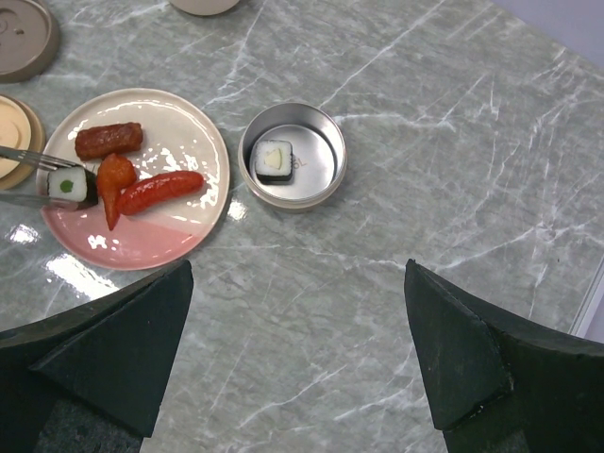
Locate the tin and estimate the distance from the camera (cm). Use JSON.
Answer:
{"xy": [247, 172], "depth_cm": 38.7}

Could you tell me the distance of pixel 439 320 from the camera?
10.7 cm

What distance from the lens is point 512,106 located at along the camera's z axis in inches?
18.86

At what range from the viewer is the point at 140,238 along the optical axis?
0.41 metres

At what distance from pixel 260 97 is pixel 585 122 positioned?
0.43m

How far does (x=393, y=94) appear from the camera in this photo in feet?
1.53

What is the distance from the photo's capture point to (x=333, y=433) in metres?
0.39

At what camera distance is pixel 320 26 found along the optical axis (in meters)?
0.48

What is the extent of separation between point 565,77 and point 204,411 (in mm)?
611

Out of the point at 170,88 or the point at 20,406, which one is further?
the point at 170,88

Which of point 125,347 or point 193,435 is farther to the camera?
point 193,435

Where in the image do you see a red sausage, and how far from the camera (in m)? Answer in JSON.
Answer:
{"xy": [160, 191], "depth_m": 0.393}

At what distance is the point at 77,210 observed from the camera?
1.323 feet

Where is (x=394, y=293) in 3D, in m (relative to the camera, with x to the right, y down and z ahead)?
(0.099, 0.080, 0.425)

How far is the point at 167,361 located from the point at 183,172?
306mm

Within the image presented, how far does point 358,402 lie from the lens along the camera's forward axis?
402mm

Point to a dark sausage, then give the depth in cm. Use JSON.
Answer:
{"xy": [109, 140], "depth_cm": 40.2}

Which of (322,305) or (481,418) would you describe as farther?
(322,305)

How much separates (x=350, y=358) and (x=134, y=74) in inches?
16.53

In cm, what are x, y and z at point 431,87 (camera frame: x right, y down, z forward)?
(15.8, -17.6, 47.4)

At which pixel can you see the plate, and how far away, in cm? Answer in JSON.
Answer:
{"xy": [142, 247], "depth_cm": 40.3}
